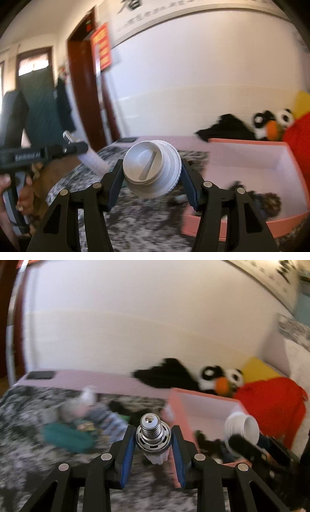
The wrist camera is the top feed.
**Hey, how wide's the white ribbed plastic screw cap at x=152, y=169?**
4.2 cm, roughly.

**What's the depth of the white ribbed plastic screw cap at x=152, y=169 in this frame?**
It's roughly 8.4 cm from the lens.

